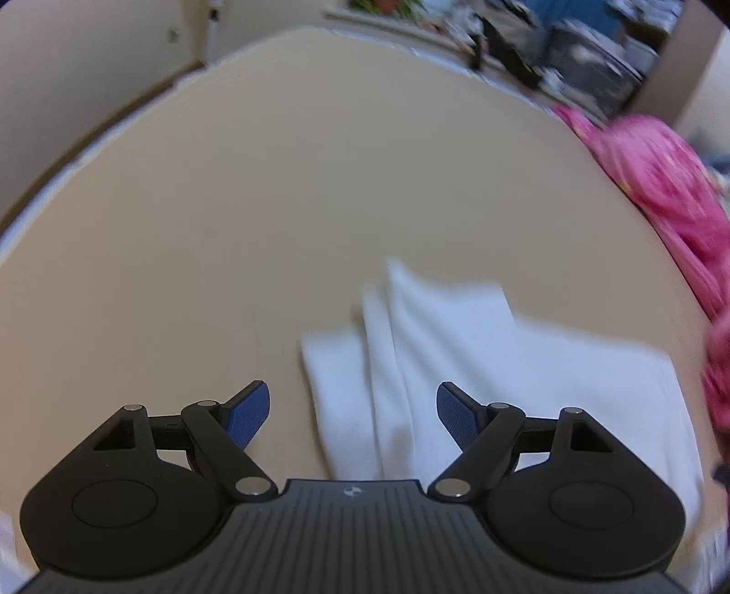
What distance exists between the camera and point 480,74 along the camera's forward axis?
4.546 feet

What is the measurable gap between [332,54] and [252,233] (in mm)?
758

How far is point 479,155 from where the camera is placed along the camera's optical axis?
1.780 feet

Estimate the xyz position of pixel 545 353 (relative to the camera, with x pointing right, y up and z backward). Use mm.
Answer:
(177, -43, -282)

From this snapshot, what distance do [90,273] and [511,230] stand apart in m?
0.49

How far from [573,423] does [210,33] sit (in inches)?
77.89

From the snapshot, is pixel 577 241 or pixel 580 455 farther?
pixel 577 241

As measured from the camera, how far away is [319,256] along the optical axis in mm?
303

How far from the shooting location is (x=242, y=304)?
255mm

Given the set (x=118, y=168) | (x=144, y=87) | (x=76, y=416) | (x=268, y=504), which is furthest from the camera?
(x=144, y=87)

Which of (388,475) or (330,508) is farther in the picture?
(388,475)

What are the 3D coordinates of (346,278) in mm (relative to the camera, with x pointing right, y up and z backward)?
(-8, 25, -296)

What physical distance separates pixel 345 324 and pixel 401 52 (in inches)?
45.56

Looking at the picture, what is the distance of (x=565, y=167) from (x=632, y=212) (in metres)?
0.29

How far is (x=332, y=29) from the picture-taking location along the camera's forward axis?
4.330ft

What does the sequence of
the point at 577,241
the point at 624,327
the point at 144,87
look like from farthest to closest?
the point at 144,87 → the point at 577,241 → the point at 624,327

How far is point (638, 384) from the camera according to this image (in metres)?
0.29

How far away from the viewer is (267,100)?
47.7cm

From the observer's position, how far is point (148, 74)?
43.81 inches

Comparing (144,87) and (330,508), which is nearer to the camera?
(330,508)

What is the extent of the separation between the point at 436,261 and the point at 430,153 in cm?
24.4

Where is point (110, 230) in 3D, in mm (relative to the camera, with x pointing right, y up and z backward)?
(-234, 73, -260)

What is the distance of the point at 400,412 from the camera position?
0.21 metres
